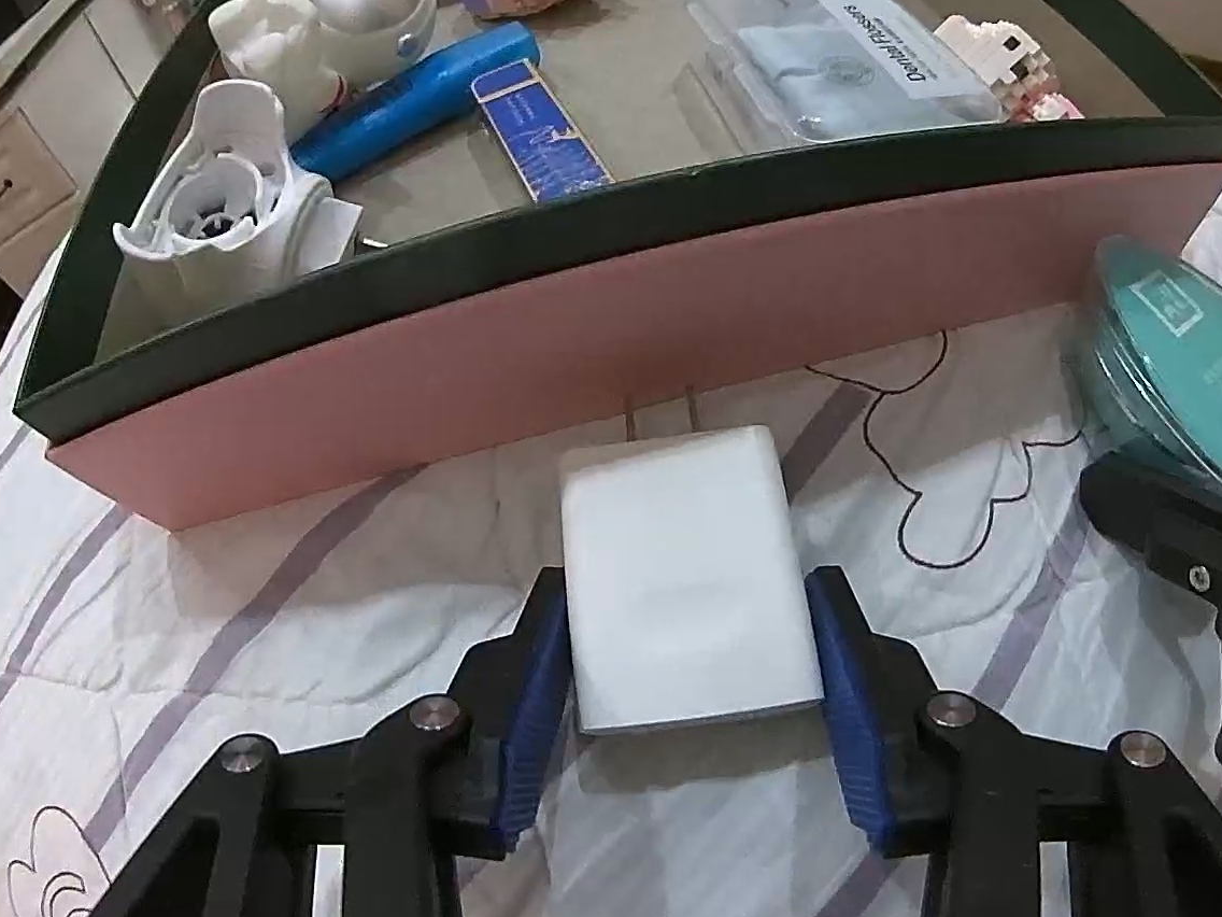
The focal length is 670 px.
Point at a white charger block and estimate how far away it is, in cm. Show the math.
Location: (679, 549)
Endpoints: (567, 595), (798, 565)
Span in the image = sqrt((798 - 567)^2 + (595 - 565)^2) = 233 px
Actual span ≈ 3.8 cm
Distance = focal length * actual span / span in the image = 670 * 3.8 / 233 = 10.9 cm
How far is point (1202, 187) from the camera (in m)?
0.12
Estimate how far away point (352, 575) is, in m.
0.12
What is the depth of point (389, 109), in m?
0.17
